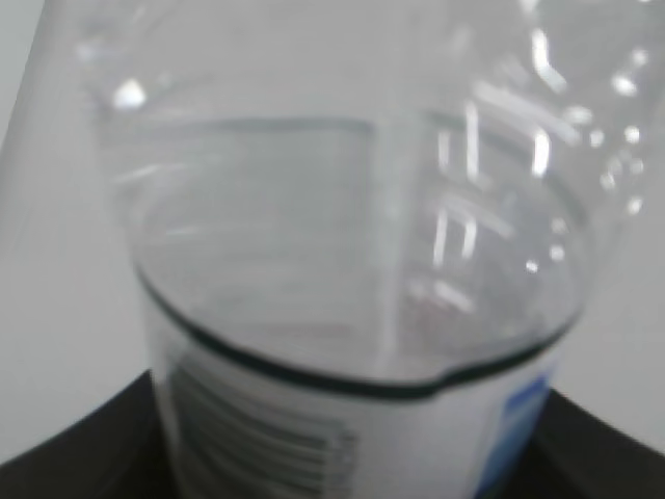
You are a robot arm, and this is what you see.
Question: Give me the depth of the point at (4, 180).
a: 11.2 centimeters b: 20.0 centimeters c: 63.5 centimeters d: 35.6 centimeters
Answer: d

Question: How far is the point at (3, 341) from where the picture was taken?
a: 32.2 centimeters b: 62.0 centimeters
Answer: a

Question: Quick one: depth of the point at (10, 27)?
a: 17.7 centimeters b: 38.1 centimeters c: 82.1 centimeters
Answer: b

